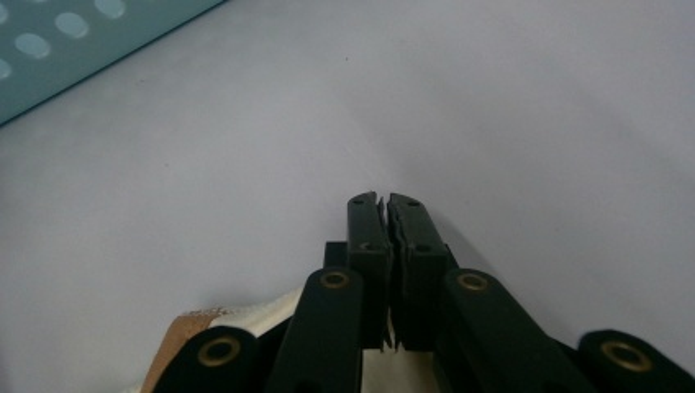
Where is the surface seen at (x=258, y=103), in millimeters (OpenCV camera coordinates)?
(-34, -35, 136)

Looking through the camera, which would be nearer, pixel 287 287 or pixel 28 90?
pixel 287 287

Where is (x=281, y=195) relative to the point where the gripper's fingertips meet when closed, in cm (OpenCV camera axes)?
(-3.1, -0.7, 0.9)

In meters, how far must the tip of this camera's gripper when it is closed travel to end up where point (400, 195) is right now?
0.01

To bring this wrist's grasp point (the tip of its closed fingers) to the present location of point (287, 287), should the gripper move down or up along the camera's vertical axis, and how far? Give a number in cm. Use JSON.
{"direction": "down", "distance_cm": 2.1}

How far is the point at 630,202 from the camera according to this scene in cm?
10.9

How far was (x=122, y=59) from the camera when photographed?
0.15m

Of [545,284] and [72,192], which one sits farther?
[72,192]

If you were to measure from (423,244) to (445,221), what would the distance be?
0.132 feet

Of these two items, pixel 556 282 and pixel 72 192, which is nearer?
pixel 556 282

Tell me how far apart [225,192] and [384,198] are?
0.182 feet

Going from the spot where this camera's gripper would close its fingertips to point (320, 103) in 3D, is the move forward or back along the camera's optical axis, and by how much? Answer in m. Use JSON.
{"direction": "forward", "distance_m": 0.021}

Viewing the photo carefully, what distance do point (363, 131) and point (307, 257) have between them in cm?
4.9

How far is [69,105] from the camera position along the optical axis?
0.473ft

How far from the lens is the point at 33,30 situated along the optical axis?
4.71 inches

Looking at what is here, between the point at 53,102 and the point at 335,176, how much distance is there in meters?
0.12

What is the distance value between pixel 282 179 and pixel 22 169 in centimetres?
10.3

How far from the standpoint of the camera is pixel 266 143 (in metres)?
0.13

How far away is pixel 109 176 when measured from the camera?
0.431ft

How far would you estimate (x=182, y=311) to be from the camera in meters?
0.11

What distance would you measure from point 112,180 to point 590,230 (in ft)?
0.53

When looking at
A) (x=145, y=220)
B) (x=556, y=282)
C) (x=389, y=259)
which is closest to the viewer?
(x=389, y=259)

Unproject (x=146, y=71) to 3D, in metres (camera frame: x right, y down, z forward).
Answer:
(-0.083, -0.052, 0.147)

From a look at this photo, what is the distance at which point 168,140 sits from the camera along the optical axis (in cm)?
13.5

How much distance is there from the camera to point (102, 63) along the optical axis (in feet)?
0.47

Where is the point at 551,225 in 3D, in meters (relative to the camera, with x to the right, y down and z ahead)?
(0.063, 0.009, 0.109)

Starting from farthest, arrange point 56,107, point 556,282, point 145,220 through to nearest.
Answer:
point 56,107 → point 145,220 → point 556,282
